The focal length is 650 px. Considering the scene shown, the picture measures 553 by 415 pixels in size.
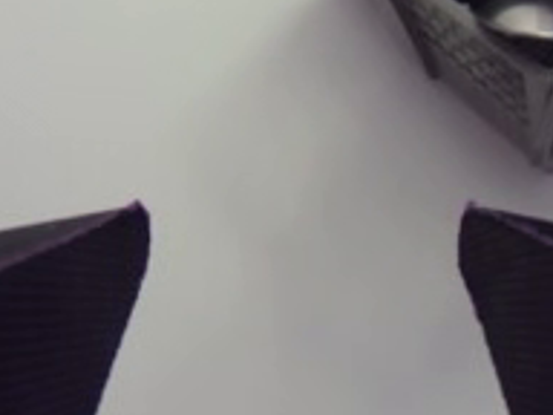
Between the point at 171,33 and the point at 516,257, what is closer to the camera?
the point at 516,257

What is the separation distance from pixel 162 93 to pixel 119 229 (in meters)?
0.22

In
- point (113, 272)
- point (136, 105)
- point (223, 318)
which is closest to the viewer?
point (113, 272)

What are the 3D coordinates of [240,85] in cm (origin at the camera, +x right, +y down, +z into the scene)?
(-1.7, -5.6, 29.8)

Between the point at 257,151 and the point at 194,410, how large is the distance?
0.12 metres

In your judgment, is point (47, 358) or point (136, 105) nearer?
point (47, 358)

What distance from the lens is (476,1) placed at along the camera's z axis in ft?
0.78

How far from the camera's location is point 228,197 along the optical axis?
290 mm

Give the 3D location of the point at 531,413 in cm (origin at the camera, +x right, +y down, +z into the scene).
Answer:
(3.8, 3.3, 9.3)

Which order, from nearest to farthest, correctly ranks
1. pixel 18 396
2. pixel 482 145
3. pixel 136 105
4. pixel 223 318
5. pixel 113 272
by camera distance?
pixel 18 396
pixel 113 272
pixel 482 145
pixel 223 318
pixel 136 105

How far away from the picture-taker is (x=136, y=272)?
115 mm

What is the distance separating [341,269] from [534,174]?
0.09 meters

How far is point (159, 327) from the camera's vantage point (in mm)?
293

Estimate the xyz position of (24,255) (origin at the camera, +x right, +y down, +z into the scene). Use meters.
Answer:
(-0.031, 0.007, 0.078)

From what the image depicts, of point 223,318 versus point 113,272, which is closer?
point 113,272

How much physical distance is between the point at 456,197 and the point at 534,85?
0.342 ft

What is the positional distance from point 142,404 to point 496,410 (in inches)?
6.07

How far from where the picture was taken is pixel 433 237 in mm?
253

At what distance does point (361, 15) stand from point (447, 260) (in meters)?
0.12

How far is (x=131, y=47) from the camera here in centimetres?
32.8

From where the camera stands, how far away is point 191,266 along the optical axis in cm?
29.2

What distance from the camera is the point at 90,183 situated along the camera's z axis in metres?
0.32

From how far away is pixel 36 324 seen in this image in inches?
3.11
